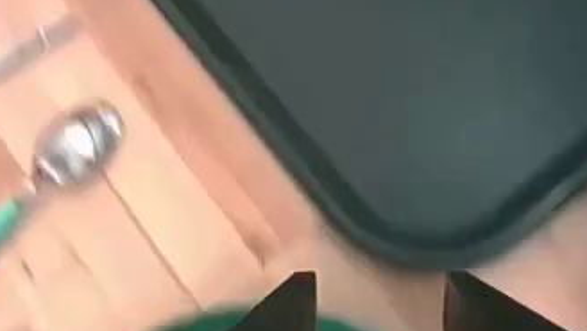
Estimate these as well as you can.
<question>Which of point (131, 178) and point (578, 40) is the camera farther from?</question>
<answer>Point (131, 178).</answer>
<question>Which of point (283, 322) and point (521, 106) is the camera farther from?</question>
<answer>Point (521, 106).</answer>
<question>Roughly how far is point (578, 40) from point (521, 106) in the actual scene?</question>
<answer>Approximately 0.047 meters.</answer>
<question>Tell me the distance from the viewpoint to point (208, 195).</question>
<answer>Approximately 0.342 meters.</answer>
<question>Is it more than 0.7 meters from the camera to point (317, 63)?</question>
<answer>No.</answer>
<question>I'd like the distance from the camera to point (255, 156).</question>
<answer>Approximately 0.339 meters.</answer>
